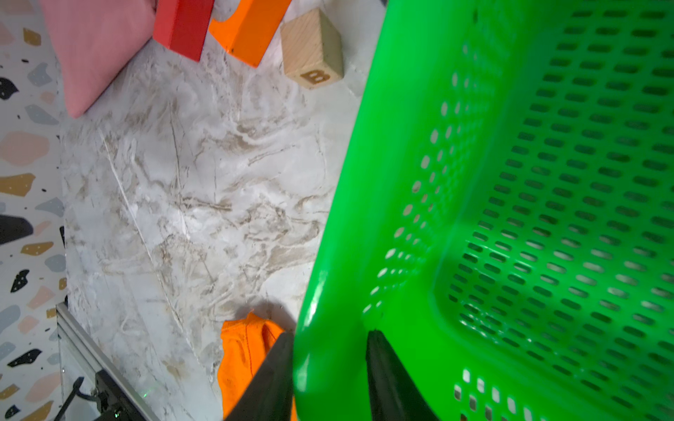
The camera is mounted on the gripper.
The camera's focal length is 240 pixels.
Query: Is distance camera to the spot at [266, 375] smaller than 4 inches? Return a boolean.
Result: True
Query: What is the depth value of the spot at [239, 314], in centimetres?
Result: 24.2
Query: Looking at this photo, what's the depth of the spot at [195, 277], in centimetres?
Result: 26.9
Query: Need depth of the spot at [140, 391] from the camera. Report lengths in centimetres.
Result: 36.6
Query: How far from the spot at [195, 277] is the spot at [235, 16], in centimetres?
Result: 24.1
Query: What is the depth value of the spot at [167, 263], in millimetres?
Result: 295
